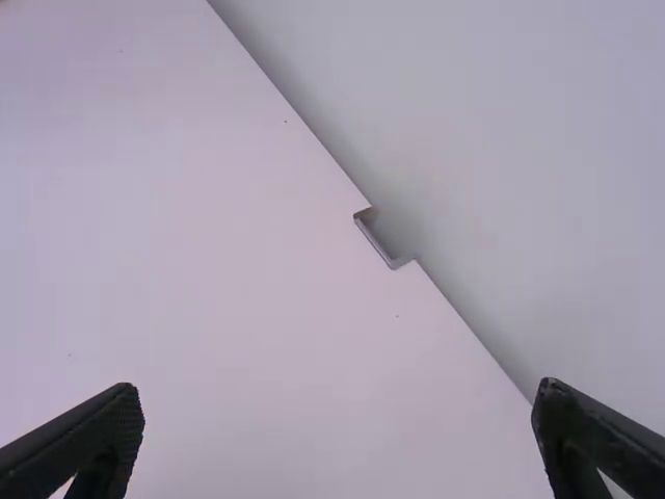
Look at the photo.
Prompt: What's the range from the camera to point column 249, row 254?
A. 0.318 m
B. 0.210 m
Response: A.

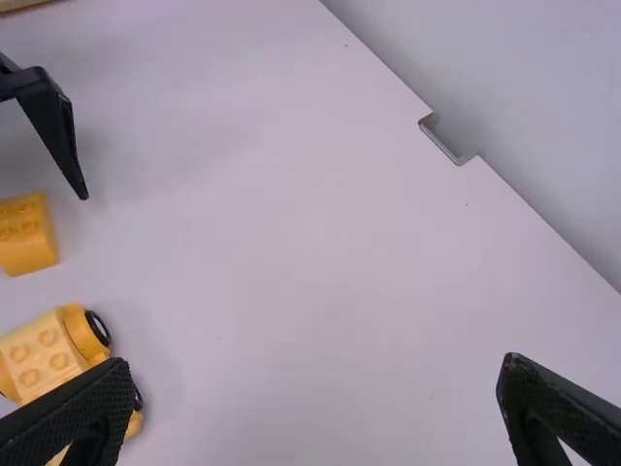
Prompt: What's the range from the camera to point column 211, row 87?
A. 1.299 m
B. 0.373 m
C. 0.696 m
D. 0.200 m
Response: B.

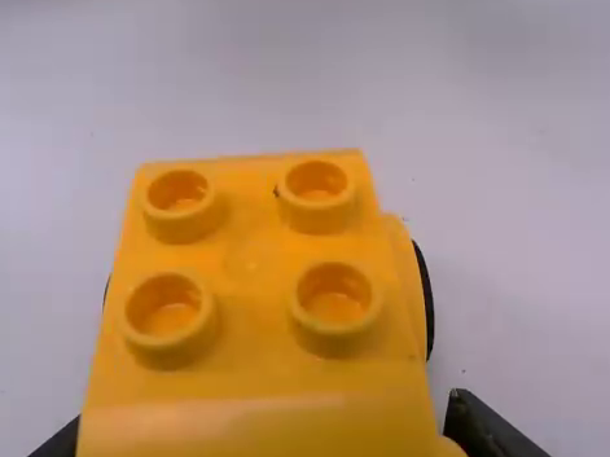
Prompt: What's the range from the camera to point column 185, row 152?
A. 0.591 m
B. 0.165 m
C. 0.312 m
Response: B.

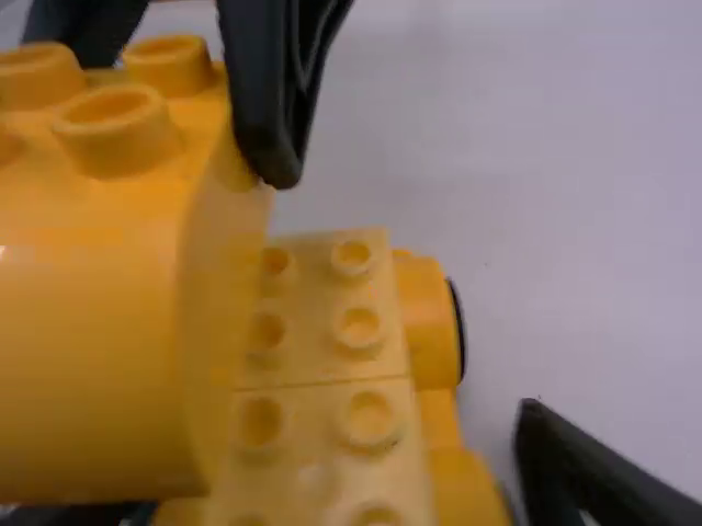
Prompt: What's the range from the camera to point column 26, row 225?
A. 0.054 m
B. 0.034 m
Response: B.

